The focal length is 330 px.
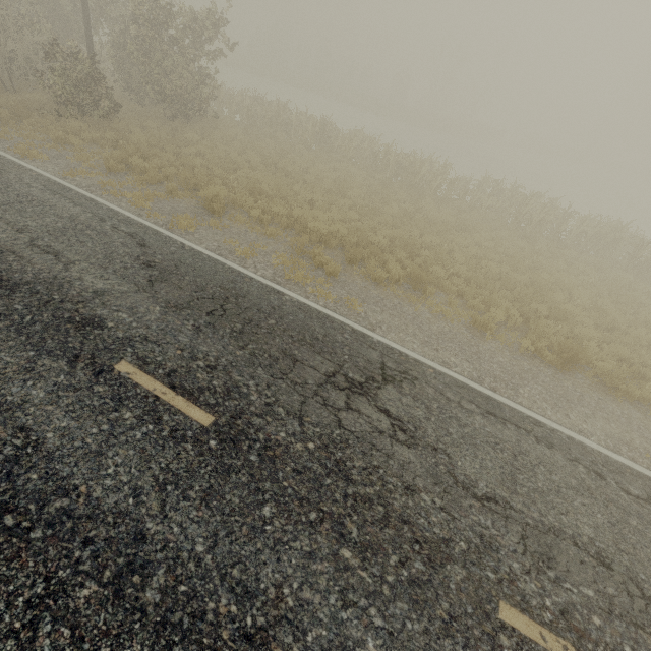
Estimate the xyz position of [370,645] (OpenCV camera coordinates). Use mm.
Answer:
(443, 3133, 3188)

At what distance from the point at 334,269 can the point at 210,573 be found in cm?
695

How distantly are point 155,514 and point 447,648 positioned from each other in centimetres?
335

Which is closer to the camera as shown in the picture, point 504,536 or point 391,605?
point 391,605

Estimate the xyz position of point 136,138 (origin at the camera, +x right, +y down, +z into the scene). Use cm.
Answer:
(-714, -706, 1231)

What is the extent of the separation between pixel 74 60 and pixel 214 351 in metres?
15.0

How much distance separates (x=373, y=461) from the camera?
4676 millimetres

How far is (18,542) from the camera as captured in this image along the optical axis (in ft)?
10.5

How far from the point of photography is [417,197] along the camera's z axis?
15641 mm

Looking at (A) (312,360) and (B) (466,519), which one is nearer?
(B) (466,519)

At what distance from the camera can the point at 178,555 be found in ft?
11.1

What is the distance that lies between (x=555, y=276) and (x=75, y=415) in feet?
46.7

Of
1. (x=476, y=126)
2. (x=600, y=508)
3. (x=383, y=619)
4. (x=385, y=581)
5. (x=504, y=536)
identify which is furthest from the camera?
(x=476, y=126)

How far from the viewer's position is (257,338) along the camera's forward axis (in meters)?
6.07

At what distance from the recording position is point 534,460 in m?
5.40

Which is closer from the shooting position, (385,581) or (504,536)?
(385,581)

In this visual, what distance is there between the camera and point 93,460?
388cm

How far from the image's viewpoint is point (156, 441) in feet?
13.8

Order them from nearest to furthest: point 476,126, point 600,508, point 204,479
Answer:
1. point 204,479
2. point 600,508
3. point 476,126

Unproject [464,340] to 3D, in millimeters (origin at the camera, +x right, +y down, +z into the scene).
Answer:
(3404, 362, 7980)

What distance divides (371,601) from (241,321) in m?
4.66
